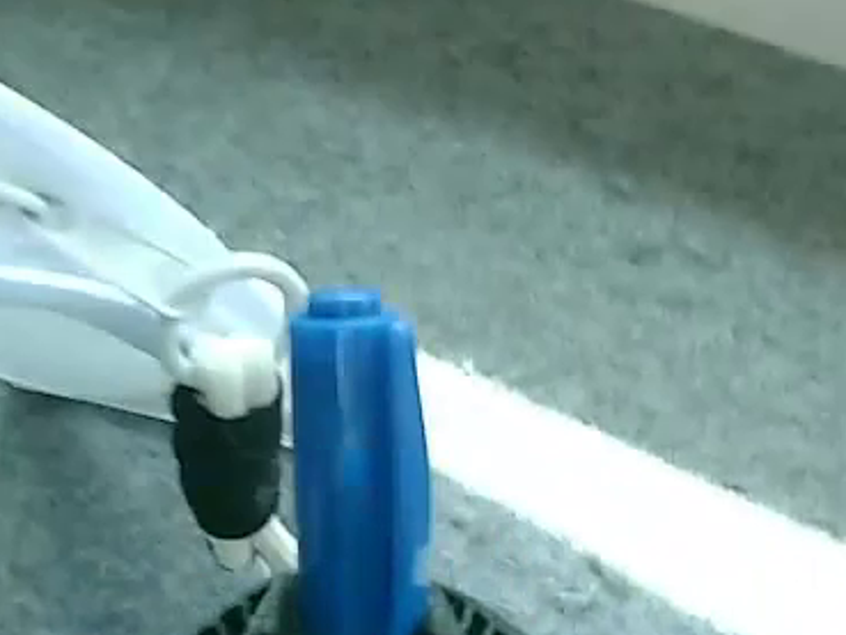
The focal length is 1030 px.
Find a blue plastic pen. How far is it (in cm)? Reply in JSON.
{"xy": [363, 471], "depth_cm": 11.3}
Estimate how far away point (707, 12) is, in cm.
46.3
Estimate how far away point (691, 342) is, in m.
0.350
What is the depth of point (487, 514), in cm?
31.1
